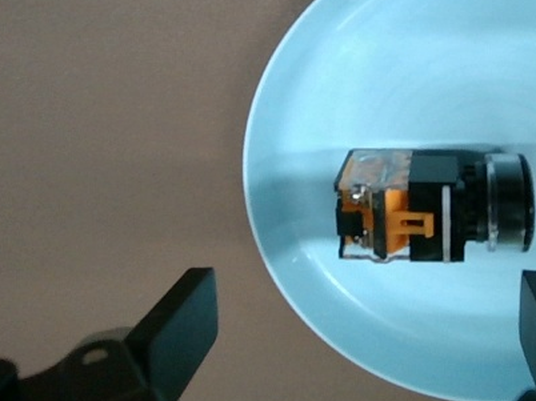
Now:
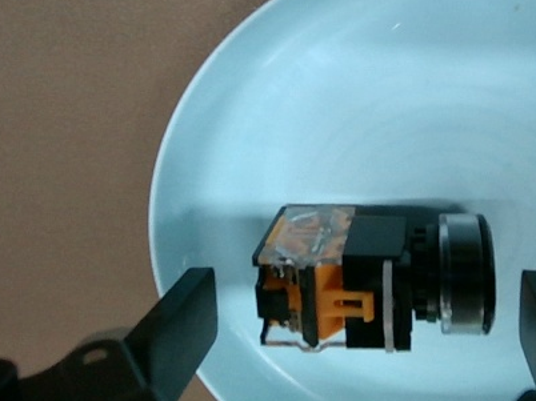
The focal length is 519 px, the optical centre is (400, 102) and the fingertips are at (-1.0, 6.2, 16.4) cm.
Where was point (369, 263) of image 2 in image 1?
[430, 188]
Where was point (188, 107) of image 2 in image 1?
[277, 65]
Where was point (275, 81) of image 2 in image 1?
[345, 43]
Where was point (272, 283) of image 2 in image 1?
[348, 206]
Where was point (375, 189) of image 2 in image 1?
[429, 135]
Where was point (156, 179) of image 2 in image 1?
[249, 129]
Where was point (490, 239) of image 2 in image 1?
[530, 173]
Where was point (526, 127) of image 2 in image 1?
out of view
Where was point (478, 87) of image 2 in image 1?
[518, 47]
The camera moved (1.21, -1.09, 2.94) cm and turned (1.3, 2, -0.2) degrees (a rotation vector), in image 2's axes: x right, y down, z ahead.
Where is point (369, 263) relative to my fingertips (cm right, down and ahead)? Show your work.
Match in image 1: (430, 188)
Lens distortion: small
Without the rotation = (430, 188) rotated by (-1.3, -2, 0.2) degrees = (412, 200)
Shift in y = 200 - 263 = -63 px
Pixels from centre = 200 - 102 = 98 px
Depth = (focal length × move down - pixels from centre × move ahead) / shift = (519 × (-1.09) - 98 × 2.94) / (-63) = (-565.71 - 288.12) / (-63) = -853.83 / (-63) = 13.6 cm
Right of the camera = (x - centre x) × depth / focal length = (369 - 400) × 13.6 / 519 = -0.8 cm
Down from the camera = (y - centre y) × depth / focal length = (263 - 102) × 13.6 / 519 = 4.2 cm
Offset = (right, down, depth) - fingertips = (-0.8, 4.2, 13.6) - (-1.0, 6.2, 16.4) = (0.2, -2.0, -2.8) cm
Would closing now pinch that exact spot? no
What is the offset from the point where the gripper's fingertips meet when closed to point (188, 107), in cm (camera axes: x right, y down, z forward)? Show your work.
Match in image 1: (277, 65)
Lens distortion: small
Without the rotation = (277, 65) rotated by (-1.3, -2, 0.2) degrees = (258, 76)
Shift in x = 258 - 188 = 70 px
Pixels from centre = 258 - 400 = -142 px
Depth = (focal length × move right - pixels from centre × move ahead) / shift = (519 × 1.21 - (-142) × 2.94) / 70 = (627.99 - (-417.48)) / 70 = 1045.47 / 70 = 14.9 cm
Right of the camera = (x - centre x) × depth / focal length = (188 - 400) × 14.9 / 519 = -6.1 cm
Down from the camera = (y - centre y) × depth / focal length = (107 - 102) × 14.9 / 519 = 0.1 cm
Offset = (right, down, depth) - fingertips = (-6.1, 0.1, 14.9) - (-1.0, 6.2, 16.4) = (-5.1, -6.1, -1.5) cm
Would closing now pinch that exact spot? no
